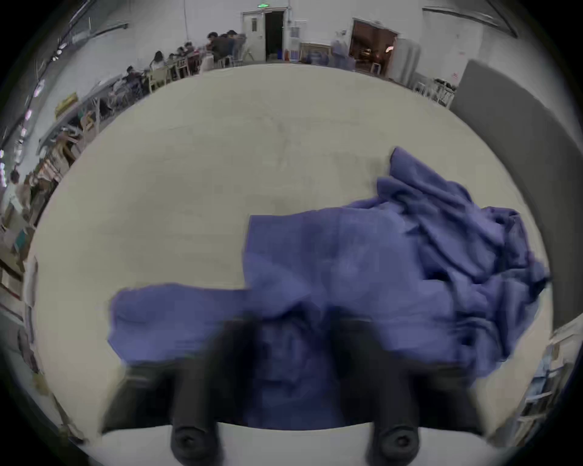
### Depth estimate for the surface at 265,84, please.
From the viewpoint of this photo, the surface at 265,84 is 31.7 centimeters away.

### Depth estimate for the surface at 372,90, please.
From the viewpoint of this photo, the surface at 372,90 is 33.5 centimeters away.

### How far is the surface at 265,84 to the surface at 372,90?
Measured point to point, the surface at 265,84 and the surface at 372,90 are 29.0 centimeters apart.

